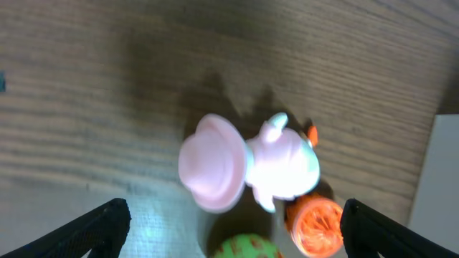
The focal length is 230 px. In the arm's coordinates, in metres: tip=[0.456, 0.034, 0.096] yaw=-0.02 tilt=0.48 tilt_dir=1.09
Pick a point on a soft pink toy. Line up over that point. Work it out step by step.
Soft pink toy: pixel (271, 162)
Where the gripper would land: (209, 178)
Gap right in the picture ≈ 0.047 m
Gap up in the picture ≈ 0.007 m
Picture right, in the arm's axes = (cos(yaw), sin(yaw)) = (cos(-0.02), sin(-0.02)) = (1.000, -0.020)
Picture up, in the arm's axes = (-sin(yaw), cos(yaw)) = (0.020, 1.000)
Move = gap right * picture right + gap up * picture up = 0.047 * (1.000, -0.020) + 0.007 * (0.020, 1.000) = (0.047, 0.006) m
New position = tip + move = (0.456, 0.034) + (0.047, 0.006) = (0.503, 0.040) m
Distance to move = sqrt(0.047^2 + 0.006^2) = 0.047 m
Lined up to begin with (within 0.02 m)? 0.047 >= 0.02, so no
